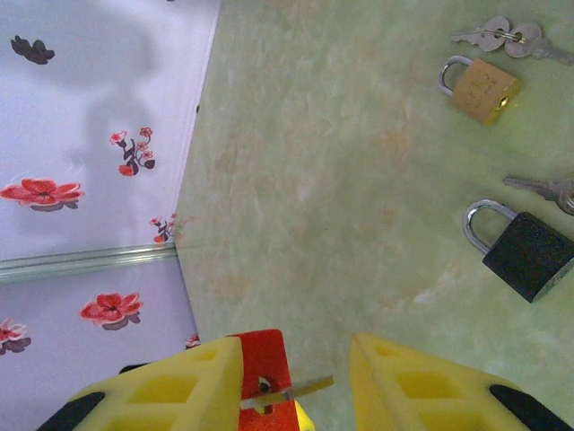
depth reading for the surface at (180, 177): 692 mm
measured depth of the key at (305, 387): 105 mm
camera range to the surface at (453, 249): 200 mm
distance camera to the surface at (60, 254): 742 mm
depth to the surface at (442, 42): 196 mm
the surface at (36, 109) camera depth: 484 mm
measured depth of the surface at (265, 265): 408 mm
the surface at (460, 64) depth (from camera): 186 mm
